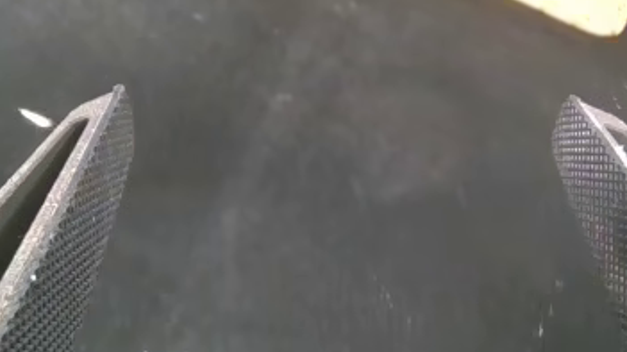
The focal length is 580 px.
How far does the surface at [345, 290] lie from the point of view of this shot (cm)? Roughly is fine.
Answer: Around 37 cm.
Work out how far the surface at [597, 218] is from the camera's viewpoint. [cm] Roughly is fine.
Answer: Around 12 cm.
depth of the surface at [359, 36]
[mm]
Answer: Around 443 mm.
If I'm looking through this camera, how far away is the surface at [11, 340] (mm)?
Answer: Around 79 mm.
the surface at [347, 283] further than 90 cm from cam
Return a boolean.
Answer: False
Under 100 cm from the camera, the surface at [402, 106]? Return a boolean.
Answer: True
